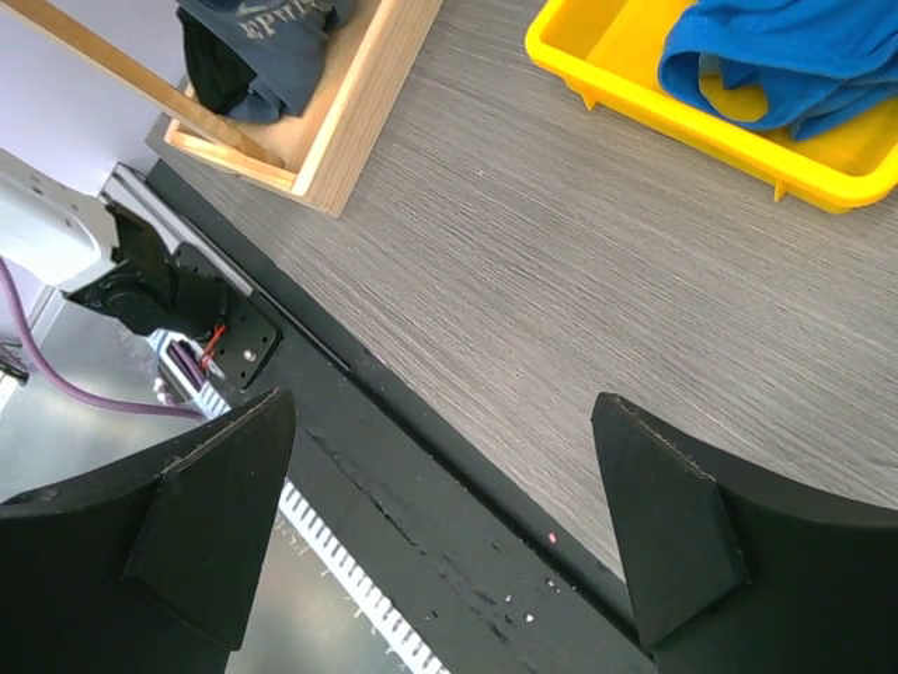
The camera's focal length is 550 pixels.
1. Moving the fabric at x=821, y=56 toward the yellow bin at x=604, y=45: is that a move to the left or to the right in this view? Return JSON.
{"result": "left"}
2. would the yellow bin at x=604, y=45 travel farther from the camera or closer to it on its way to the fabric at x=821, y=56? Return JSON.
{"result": "closer"}
